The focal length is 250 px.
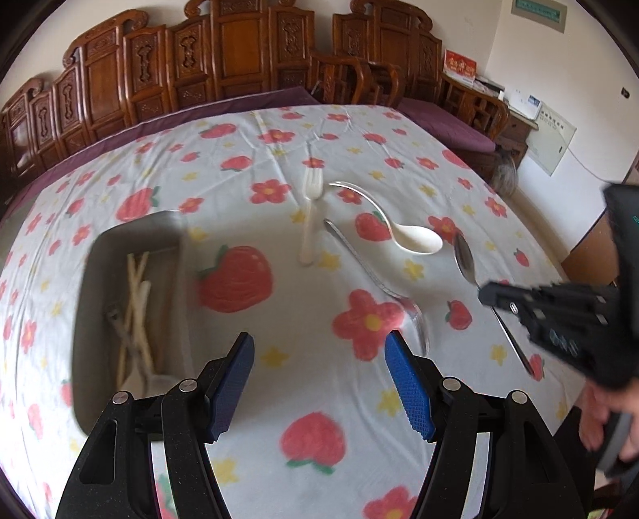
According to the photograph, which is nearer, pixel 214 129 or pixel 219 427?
pixel 219 427

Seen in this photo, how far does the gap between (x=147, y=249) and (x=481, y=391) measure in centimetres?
38.4

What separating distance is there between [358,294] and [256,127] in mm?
414

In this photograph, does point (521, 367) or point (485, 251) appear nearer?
point (521, 367)

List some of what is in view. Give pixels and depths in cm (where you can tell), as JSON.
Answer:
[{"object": "grey tray", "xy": [87, 313]}, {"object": "white plastic fork", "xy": [311, 216], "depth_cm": 29.8}, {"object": "white ladle spoon", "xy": [402, 232], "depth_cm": 28.9}, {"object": "metal fork", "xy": [378, 281], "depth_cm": 24.8}]

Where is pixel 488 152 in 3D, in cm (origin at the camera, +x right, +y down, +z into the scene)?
(78.0, -51.0, 88.6)

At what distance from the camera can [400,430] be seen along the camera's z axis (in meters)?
0.160

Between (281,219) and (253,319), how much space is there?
0.420 ft

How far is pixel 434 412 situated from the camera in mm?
64

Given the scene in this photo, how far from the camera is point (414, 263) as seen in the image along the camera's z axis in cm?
26.7

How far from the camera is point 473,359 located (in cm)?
20.0

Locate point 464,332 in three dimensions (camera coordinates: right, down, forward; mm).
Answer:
(149, 73, 218)

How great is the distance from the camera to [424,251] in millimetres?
271

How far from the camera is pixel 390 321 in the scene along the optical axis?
0.222 meters

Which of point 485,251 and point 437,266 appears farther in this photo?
point 485,251

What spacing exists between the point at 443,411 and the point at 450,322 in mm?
185

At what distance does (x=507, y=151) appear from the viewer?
3.838 feet

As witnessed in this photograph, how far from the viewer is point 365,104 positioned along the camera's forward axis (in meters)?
0.674
